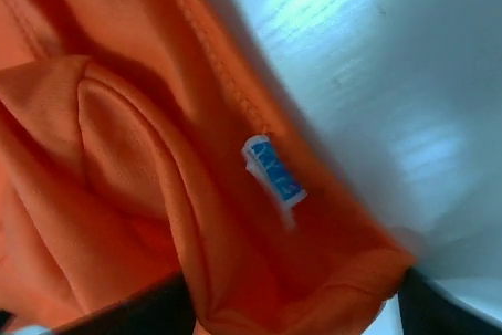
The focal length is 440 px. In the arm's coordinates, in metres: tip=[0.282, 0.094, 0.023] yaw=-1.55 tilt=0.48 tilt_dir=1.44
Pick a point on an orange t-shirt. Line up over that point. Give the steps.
Orange t-shirt: pixel (103, 181)
Where the gripper would land: (299, 272)
Offset right in the picture ≈ -0.071 m
Offset up in the picture ≈ 0.021 m
Picture right, in the arm's axes = (cos(yaw), sin(yaw)) = (cos(-1.55), sin(-1.55)) = (0.021, -1.000)
Picture up, in the arm's axes = (-sin(yaw), cos(yaw)) = (1.000, 0.021)
Move = offset right × picture right + offset up × picture up = -0.071 × (0.021, -1.000) + 0.021 × (1.000, 0.021) = (0.020, 0.071) m
Target = tip + move = (0.282, 0.094) + (0.020, 0.071) = (0.302, 0.165) m
Distance to move = √(0.020² + 0.071²) = 0.074 m
Lined up before the move (within 0.02 m)? 0.074 ≥ 0.02, so no
